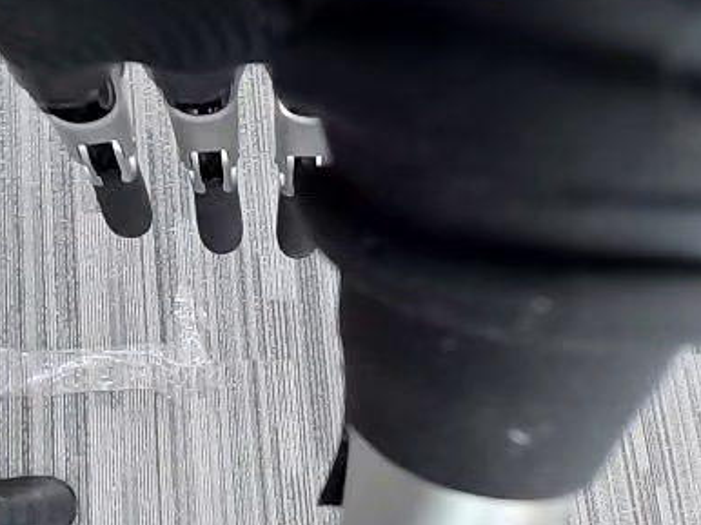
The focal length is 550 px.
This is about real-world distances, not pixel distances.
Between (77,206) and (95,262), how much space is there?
0.063 metres

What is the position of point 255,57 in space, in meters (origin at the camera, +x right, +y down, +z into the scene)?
(-0.011, -0.023, 0.065)

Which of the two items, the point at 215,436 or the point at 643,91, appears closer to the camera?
the point at 643,91

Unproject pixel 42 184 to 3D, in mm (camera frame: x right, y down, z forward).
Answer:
(-319, -81, 556)

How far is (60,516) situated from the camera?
47.2cm

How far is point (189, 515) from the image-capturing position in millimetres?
532

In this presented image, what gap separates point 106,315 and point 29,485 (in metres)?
0.181

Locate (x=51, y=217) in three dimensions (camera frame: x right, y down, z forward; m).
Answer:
(-0.309, -0.048, 0.551)

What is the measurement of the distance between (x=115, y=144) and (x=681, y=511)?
111.1 cm

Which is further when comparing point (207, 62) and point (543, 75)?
point (207, 62)

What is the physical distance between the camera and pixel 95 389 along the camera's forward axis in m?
0.521

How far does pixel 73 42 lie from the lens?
0.067 metres

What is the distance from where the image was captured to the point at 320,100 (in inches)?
2.17

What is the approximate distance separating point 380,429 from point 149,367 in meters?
0.548

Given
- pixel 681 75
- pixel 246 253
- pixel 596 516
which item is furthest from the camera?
pixel 596 516

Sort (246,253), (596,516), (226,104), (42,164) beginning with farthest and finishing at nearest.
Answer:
(596,516)
(246,253)
(42,164)
(226,104)

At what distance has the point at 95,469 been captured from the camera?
0.500 m

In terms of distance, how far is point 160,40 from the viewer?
0.213 feet

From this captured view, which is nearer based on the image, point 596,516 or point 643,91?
point 643,91

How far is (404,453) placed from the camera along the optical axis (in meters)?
0.055

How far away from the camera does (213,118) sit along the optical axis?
130 mm

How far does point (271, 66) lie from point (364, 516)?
0.202ft

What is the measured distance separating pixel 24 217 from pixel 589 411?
60.3 cm
